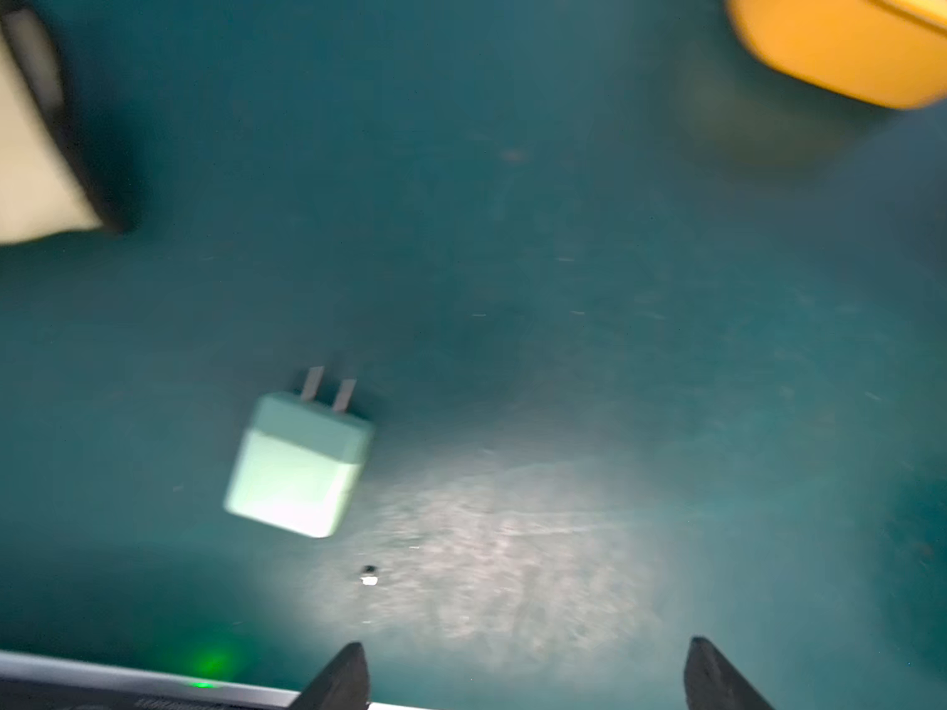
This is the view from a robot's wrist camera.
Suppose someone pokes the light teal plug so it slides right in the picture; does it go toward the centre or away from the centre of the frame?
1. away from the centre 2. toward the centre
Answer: 2. toward the centre
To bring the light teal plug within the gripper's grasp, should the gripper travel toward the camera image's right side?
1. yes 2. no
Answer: 2. no
